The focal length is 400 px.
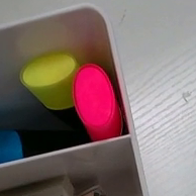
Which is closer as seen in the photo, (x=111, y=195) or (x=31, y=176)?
(x=31, y=176)

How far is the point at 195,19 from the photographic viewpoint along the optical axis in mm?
294

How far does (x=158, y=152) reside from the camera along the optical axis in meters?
0.268

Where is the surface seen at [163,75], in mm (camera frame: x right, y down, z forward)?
(45, -15, 284)

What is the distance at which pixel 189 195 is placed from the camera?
258mm

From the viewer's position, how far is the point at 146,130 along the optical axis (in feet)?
0.896

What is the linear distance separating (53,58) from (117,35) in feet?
0.420

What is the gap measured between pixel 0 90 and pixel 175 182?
134mm

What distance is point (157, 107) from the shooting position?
27.7 cm

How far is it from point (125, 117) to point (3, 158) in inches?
3.17

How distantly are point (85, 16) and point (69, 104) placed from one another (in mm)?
51

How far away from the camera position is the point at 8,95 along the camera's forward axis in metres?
0.198

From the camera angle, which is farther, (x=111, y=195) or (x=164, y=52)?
(x=164, y=52)

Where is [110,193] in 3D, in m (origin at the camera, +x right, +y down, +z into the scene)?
(0.008, 0.061, 0.249)

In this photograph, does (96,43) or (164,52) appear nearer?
(96,43)

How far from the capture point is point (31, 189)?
0.212 metres

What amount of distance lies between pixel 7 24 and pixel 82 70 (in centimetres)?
3.3

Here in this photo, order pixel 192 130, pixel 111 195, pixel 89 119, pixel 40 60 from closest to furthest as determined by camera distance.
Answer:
pixel 89 119, pixel 40 60, pixel 111 195, pixel 192 130

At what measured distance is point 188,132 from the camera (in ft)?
0.887

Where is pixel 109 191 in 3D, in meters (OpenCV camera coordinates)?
(0.007, 0.059, 0.248)

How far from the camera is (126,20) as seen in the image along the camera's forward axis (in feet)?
0.979

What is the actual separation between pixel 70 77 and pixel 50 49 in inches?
0.55

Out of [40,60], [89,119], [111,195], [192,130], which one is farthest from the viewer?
[192,130]
